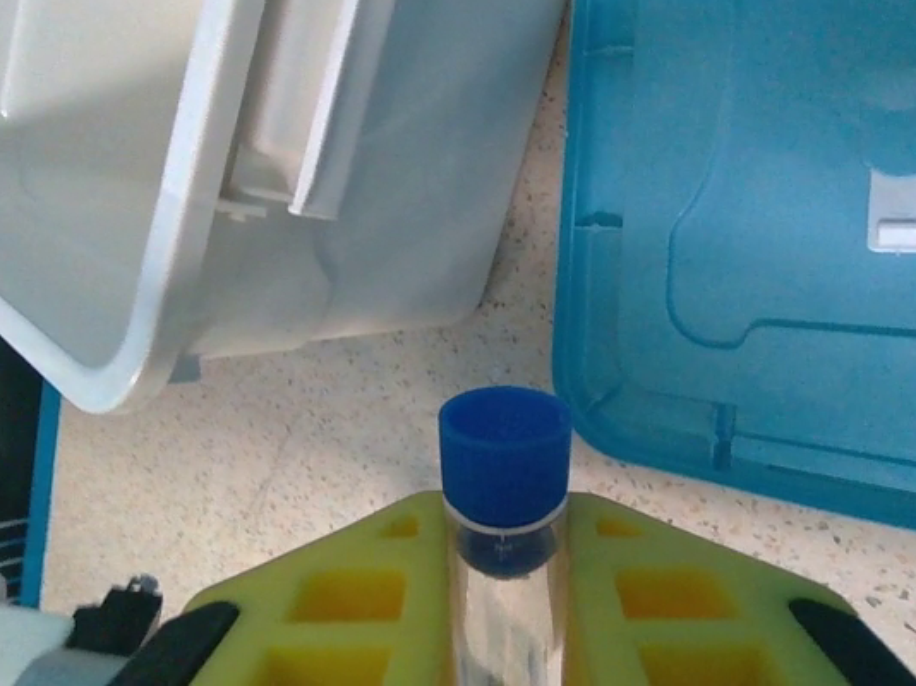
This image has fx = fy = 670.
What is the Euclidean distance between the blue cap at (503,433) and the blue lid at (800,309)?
About 0.192m.
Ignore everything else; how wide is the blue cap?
About 0.014m.
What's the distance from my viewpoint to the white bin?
About 0.165m.
